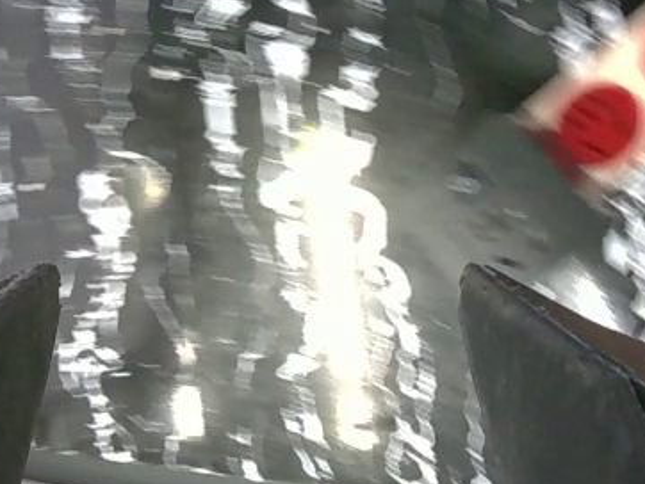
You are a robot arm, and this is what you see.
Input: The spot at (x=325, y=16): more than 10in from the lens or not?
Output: yes
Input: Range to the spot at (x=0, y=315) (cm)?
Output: I'd say 11.4cm.
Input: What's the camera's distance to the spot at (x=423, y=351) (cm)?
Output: That's 38.8cm.
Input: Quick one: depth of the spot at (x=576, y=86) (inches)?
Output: Depth: 12.1in.
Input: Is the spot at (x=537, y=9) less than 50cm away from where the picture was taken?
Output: yes
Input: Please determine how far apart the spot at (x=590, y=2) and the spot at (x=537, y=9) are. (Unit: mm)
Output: Just about 23mm.
